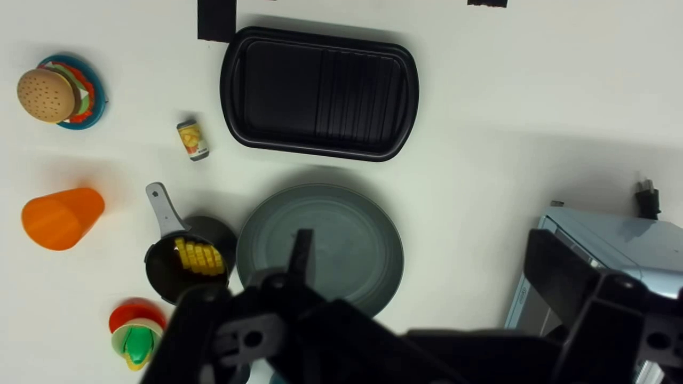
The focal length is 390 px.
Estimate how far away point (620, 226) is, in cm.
52.2
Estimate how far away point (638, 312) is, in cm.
9.4
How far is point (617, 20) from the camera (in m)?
0.491
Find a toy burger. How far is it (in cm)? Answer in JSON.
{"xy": [48, 96], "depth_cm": 47.8}
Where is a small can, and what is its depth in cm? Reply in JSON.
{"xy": [192, 140], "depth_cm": 53.1}
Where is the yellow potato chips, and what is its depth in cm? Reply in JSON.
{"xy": [201, 257], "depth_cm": 54.5}
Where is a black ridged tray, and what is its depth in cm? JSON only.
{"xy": [320, 96], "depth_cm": 52.8}
